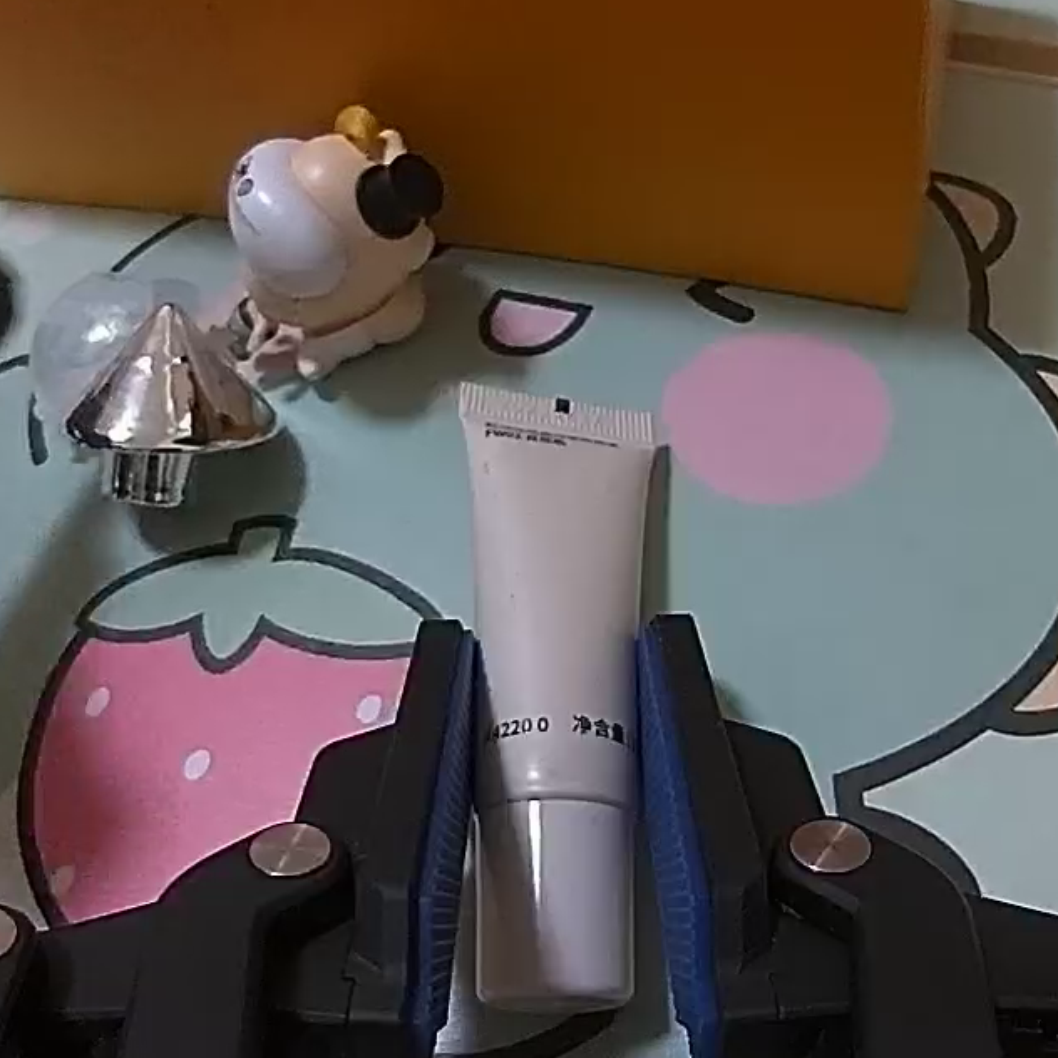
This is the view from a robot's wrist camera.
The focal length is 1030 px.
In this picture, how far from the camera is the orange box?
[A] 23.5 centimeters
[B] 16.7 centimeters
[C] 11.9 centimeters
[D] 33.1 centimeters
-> [B] 16.7 centimeters
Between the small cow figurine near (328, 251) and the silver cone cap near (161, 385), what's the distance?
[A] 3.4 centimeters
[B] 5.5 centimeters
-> [A] 3.4 centimeters
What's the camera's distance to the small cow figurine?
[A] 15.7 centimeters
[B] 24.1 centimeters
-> [A] 15.7 centimeters
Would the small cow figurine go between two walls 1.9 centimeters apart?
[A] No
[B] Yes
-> [A] No
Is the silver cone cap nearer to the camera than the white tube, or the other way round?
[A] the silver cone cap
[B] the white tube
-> [B] the white tube
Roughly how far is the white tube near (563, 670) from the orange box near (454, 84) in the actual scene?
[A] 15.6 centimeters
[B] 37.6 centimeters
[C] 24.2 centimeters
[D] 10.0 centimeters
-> [D] 10.0 centimeters
